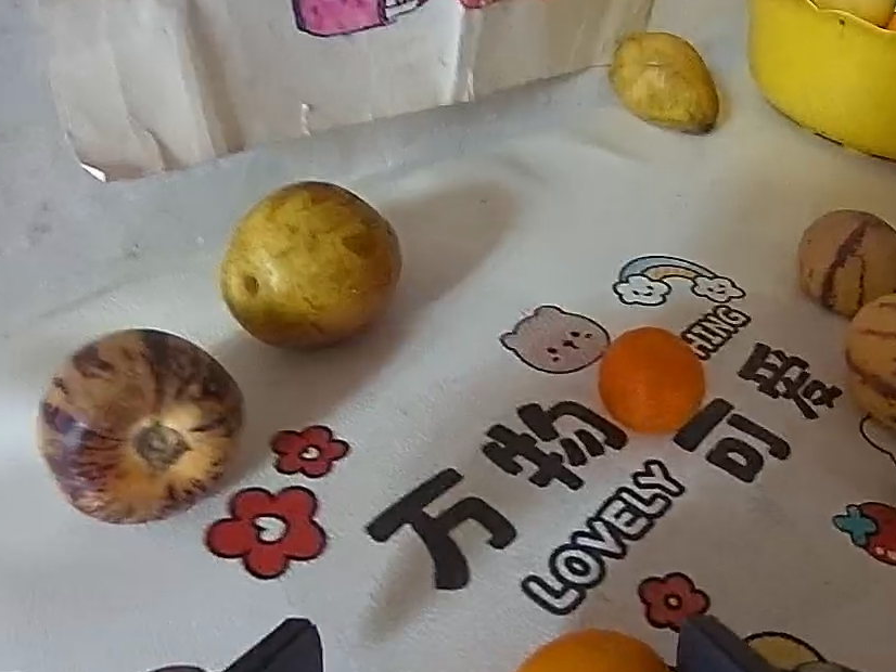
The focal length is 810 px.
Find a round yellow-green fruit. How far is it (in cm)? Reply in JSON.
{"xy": [312, 257], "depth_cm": 22.7}
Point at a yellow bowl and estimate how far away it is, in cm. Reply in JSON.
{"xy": [879, 91], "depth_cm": 42.1}
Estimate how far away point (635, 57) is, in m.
0.432
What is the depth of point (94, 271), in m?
0.265
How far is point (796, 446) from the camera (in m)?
0.257
